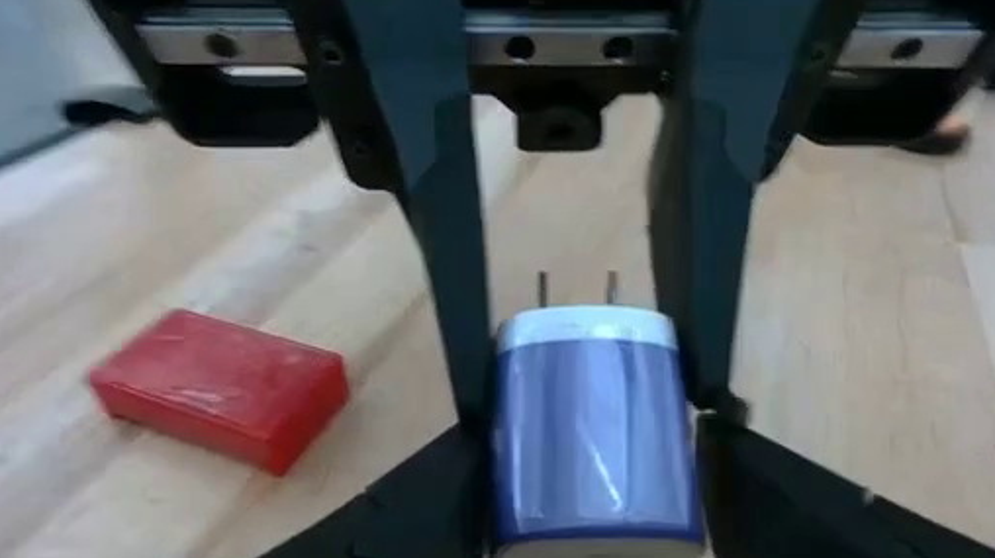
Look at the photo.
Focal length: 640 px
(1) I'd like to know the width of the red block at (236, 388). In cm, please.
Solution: About 3.6 cm.
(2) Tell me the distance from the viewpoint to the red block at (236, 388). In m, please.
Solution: Roughly 0.170 m from the viewpoint.
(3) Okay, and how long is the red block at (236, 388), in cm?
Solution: I'd guess 6.3 cm.
